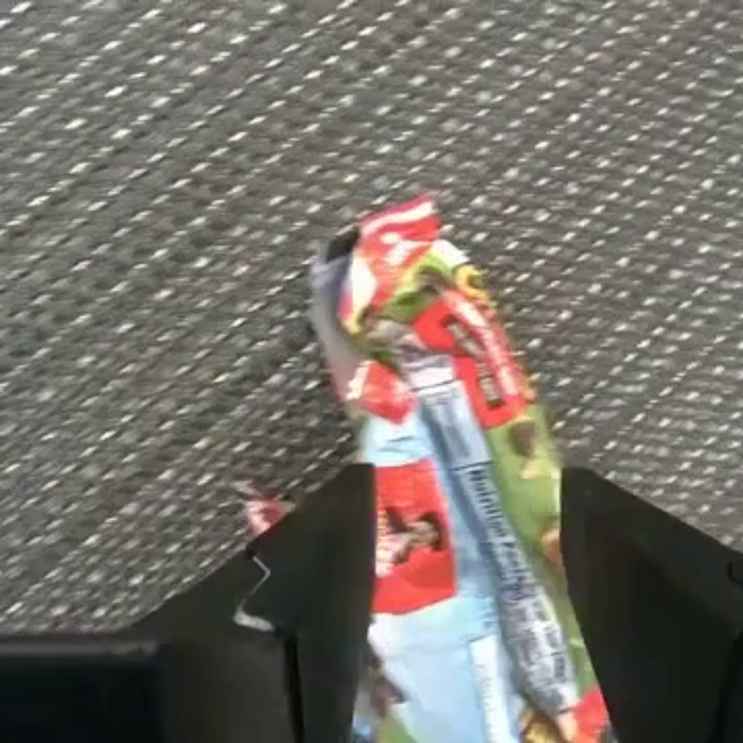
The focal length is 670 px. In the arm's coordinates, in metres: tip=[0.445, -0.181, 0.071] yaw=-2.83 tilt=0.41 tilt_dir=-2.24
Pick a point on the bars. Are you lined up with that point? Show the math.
Bars: pixel (444, 415)
Spot straight below the gripper: (419, 461)
Offset right in the picture ≈ 0.009 m
Offset up in the picture ≈ 0.008 m
Picture right, in the arm's axes = (cos(yaw), sin(yaw)) = (cos(-2.83), sin(-2.83)) = (-0.952, -0.307)
Picture up, in the arm's axes = (-sin(yaw), cos(yaw)) = (0.307, -0.952)
Move = offset right × picture right + offset up × picture up = 0.009 × (-0.952, -0.307) + 0.008 × (0.307, -0.952) = (-0.006, -0.010) m
Goal = tip + move = (0.445, -0.181) + (-0.006, -0.010) = (0.439, -0.191) m
Length of the move = √((-0.006)² + (-0.010)²) = 0.012 m
Lined up (within 0.02 m)? 0.012 < 0.02, so yes
